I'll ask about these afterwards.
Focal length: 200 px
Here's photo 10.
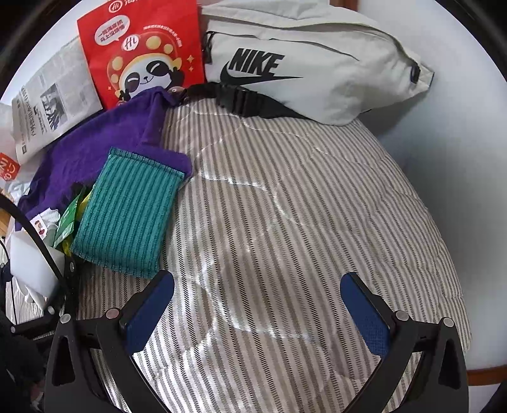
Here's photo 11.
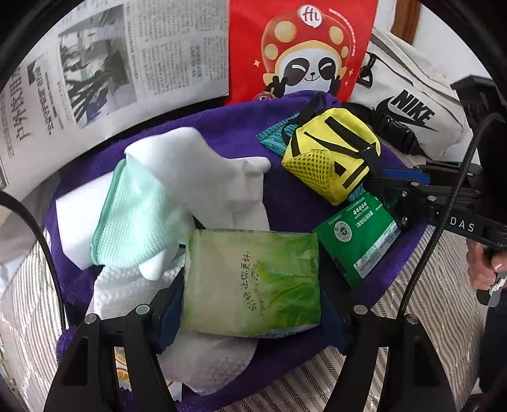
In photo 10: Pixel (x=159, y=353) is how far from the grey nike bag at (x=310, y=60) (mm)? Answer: 356
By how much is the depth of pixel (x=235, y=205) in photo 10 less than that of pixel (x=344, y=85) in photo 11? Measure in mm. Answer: 40
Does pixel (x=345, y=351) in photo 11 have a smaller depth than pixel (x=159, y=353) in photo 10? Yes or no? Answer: Yes.
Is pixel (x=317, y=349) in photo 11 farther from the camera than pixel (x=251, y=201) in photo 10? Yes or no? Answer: No.
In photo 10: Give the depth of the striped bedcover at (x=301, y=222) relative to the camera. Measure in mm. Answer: 181
